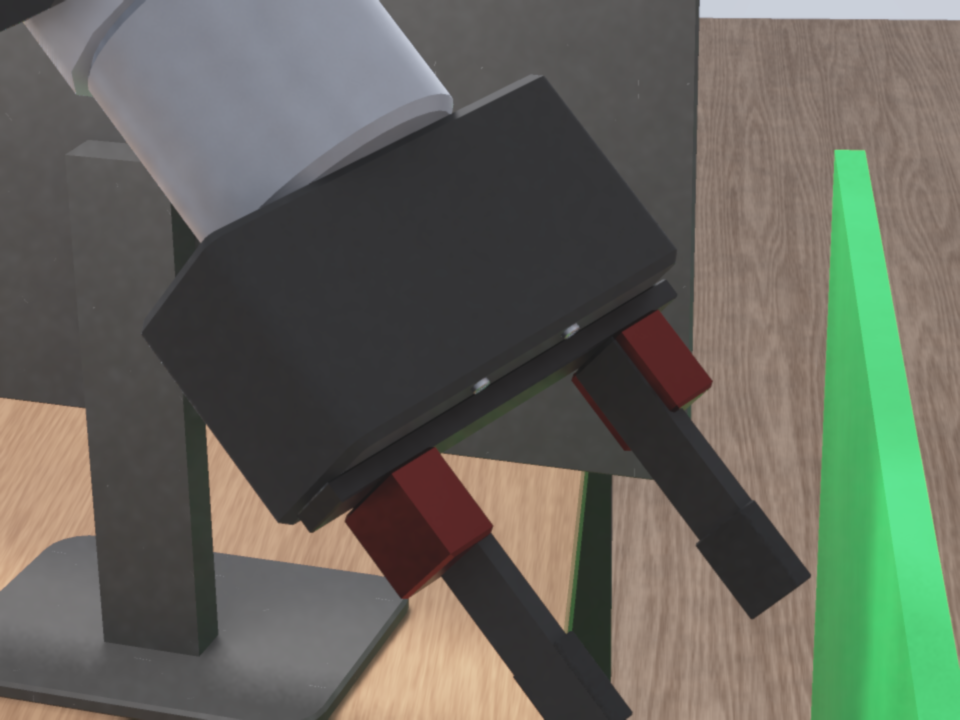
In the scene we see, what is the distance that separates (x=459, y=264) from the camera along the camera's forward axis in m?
0.622

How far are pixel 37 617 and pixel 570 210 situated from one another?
30.94 inches

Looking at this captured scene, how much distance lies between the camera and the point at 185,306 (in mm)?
608

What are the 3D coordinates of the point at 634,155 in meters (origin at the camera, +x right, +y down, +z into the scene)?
(0.071, -0.095, 1.172)

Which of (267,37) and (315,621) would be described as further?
(315,621)

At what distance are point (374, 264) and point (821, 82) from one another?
13.890 feet

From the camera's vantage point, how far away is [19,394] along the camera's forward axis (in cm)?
133.2

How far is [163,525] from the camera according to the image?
1301 millimetres

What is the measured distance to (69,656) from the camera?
1327mm

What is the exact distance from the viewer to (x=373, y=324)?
0.601m

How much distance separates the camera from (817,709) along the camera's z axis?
1.775 m

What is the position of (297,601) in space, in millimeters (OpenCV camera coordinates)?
(-99, 131, 1380)

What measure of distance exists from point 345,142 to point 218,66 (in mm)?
36

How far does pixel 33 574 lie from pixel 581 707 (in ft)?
2.813

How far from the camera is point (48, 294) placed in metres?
1.303

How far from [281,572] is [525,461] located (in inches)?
8.66

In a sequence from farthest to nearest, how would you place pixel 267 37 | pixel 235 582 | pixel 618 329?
pixel 235 582 → pixel 618 329 → pixel 267 37

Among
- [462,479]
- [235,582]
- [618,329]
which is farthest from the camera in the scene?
[462,479]

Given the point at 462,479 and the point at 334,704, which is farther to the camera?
the point at 462,479

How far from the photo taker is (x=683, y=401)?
25.60 inches

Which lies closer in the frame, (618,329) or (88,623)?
(618,329)

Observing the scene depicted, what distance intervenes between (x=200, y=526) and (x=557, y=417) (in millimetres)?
204

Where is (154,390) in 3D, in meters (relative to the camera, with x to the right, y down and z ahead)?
(-0.163, 0.015, 1.272)
